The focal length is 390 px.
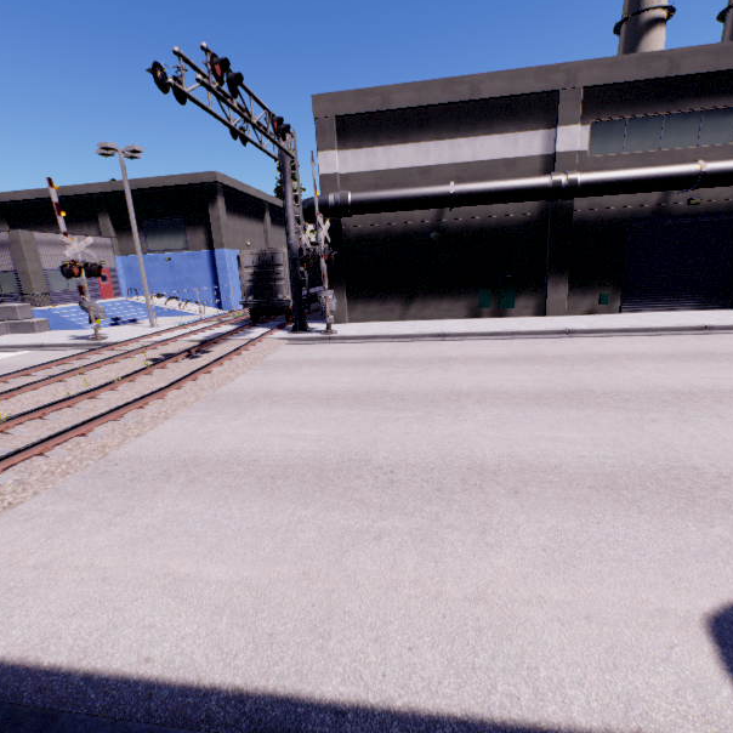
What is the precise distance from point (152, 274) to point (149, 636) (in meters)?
35.7

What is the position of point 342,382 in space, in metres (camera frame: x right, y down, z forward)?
(-0.69, 0.47, 11.20)

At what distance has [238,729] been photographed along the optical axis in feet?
9.34

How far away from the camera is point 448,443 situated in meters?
7.16

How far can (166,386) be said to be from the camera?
10.6 m

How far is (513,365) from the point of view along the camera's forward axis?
12.1 m

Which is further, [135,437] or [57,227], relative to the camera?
[57,227]

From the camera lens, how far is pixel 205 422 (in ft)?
28.6

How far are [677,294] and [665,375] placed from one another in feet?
38.5

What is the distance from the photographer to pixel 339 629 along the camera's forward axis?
360 cm

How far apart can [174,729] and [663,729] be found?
3.46 metres

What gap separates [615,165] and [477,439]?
17.4 m

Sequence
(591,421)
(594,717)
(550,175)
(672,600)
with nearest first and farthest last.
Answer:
(594,717) → (672,600) → (591,421) → (550,175)

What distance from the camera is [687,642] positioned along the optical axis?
335 cm

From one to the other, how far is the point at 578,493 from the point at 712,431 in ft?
12.3

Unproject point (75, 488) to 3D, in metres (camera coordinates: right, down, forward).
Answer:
(-4.72, 1.98, 6.23)

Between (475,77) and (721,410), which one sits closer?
(721,410)

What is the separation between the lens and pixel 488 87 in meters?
17.3

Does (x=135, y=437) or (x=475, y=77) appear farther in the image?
(x=475, y=77)

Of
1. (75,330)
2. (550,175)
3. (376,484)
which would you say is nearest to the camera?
(376,484)

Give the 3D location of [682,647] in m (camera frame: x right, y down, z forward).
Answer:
(2.65, 2.35, 3.32)

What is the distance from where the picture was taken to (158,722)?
291cm

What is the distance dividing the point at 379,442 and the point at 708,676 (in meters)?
5.00
